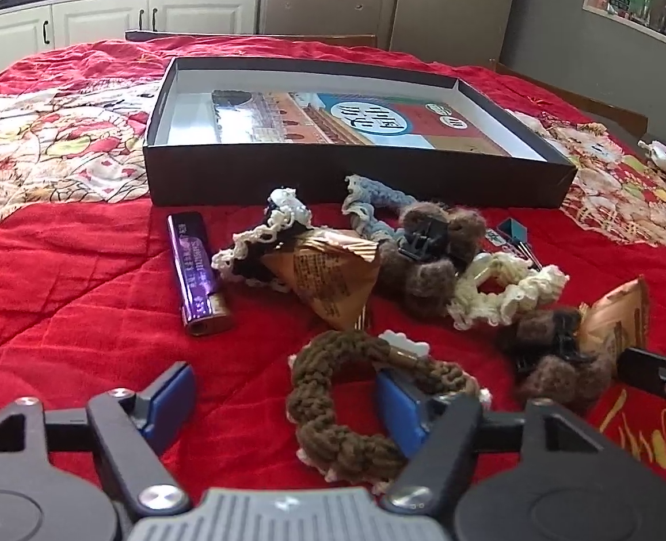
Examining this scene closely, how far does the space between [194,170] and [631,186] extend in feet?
1.584

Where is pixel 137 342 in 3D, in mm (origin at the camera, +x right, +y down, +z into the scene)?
(-83, 31, 168)

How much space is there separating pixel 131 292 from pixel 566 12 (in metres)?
1.611

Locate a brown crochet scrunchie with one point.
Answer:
(345, 406)

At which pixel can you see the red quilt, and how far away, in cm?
[6, 297], 16.9 cm

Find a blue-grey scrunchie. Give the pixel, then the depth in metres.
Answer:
(368, 205), 0.241 metres

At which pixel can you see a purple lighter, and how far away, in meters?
[198,274], 0.193 meters

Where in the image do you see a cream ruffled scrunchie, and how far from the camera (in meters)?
(512, 288), 0.184 meters

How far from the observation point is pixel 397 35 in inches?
53.42

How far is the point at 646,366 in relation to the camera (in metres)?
0.165

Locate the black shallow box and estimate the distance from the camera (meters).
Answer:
(293,168), 0.247 meters

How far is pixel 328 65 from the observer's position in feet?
1.356

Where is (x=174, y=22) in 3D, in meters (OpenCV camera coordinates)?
(-0.633, -1.041, 1.478)

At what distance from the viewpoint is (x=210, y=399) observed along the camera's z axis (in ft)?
0.504

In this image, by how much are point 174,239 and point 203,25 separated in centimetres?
170.6

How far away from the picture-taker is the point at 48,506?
47mm

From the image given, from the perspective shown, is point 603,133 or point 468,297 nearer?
point 468,297

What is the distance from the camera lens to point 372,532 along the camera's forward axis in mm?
51

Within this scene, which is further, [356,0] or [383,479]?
[356,0]

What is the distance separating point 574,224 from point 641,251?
74 mm

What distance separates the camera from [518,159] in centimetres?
28.3

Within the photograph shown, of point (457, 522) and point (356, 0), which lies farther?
point (356, 0)

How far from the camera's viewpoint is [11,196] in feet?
0.755
